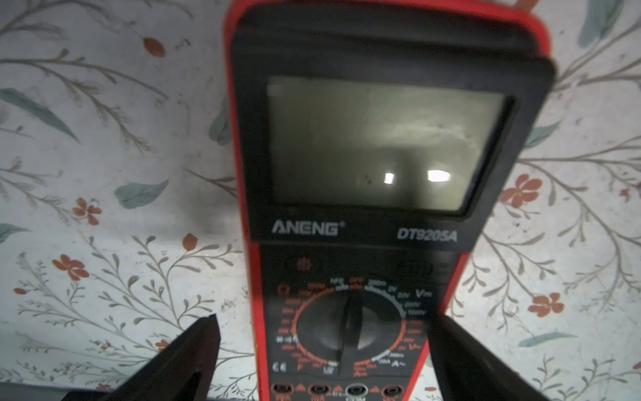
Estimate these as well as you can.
Relative to the end effector, the Aneng multimeter falls on the right.
